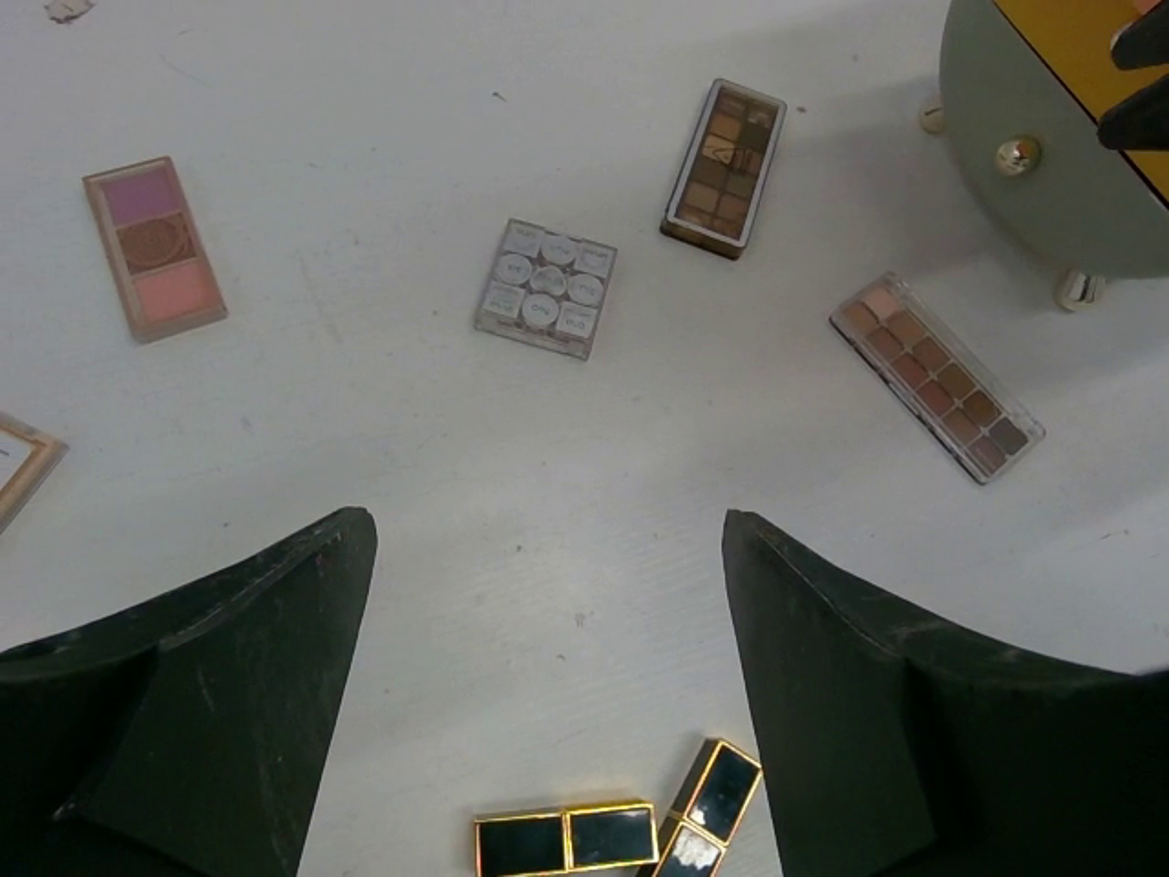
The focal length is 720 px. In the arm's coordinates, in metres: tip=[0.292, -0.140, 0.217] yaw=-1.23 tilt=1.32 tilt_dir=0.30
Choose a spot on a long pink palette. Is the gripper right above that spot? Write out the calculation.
Long pink palette: pixel (937, 377)
Spot straight below the gripper: (495, 660)
Error right in the picture: about 0.248 m
Error up in the picture: about 0.161 m
Picture right, in the arm's axes = (cos(yaw), sin(yaw)) = (cos(-1.23), sin(-1.23)) = (0.334, -0.942)
Picture up, in the arm's axes = (-sin(yaw), cos(yaw)) = (0.942, 0.334)
Move = error right * picture right + error up * picture up = 0.248 * (0.334, -0.942) + 0.161 * (0.942, 0.334) = (0.234, -0.180) m
New position = tip + move = (0.292, -0.140) + (0.234, -0.180) = (0.526, -0.320) m
Distance to move = sqrt(0.234^2 + (-0.180)^2) = 0.295 m
Lined up (within 0.02 m)? 0.295 >= 0.02, so no
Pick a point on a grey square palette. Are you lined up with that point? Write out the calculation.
Grey square palette: pixel (545, 289)
Spot straight below the gripper: (495, 660)
Error right in the picture: about 0.018 m
Error up in the picture: about 0.194 m
Picture right, in the arm's axes = (cos(yaw), sin(yaw)) = (cos(-1.23), sin(-1.23)) = (0.334, -0.942)
Picture up, in the arm's axes = (-sin(yaw), cos(yaw)) = (0.942, 0.334)
Move = error right * picture right + error up * picture up = 0.018 * (0.334, -0.942) + 0.194 * (0.942, 0.334) = (0.189, 0.048) m
New position = tip + move = (0.292, -0.140) + (0.189, 0.048) = (0.481, -0.092) m
Distance to move = sqrt(0.189^2 + 0.048^2) = 0.195 m
Lined up (within 0.02 m)? 0.195 >= 0.02, so no
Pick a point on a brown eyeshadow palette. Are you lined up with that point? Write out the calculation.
Brown eyeshadow palette: pixel (727, 145)
Spot straight below the gripper: (495, 660)
Error right in the picture: about 0.133 m
Error up in the picture: about 0.317 m
Picture right, in the arm's axes = (cos(yaw), sin(yaw)) = (cos(-1.23), sin(-1.23)) = (0.334, -0.942)
Picture up, in the arm's axes = (-sin(yaw), cos(yaw)) = (0.942, 0.334)
Move = error right * picture right + error up * picture up = 0.133 * (0.334, -0.942) + 0.317 * (0.942, 0.334) = (0.343, -0.019) m
New position = tip + move = (0.292, -0.140) + (0.343, -0.019) = (0.635, -0.159) m
Distance to move = sqrt(0.343^2 + (-0.019)^2) = 0.344 m
Lined up (within 0.02 m)? 0.344 >= 0.02, so no
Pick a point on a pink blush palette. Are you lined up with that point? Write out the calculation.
Pink blush palette: pixel (156, 247)
Spot straight below the gripper: (495, 660)
Error right in the picture: about -0.189 m
Error up in the picture: about 0.205 m
Picture right, in the arm's axes = (cos(yaw), sin(yaw)) = (cos(-1.23), sin(-1.23)) = (0.334, -0.942)
Picture up, in the arm's axes = (-sin(yaw), cos(yaw)) = (0.942, 0.334)
Move = error right * picture right + error up * picture up = -0.189 * (0.334, -0.942) + 0.205 * (0.942, 0.334) = (0.130, 0.247) m
New position = tip + move = (0.292, -0.140) + (0.130, 0.247) = (0.422, 0.107) m
Distance to move = sqrt(0.130^2 + 0.247^2) = 0.279 m
Lined up (within 0.02 m)? 0.279 >= 0.02, so no
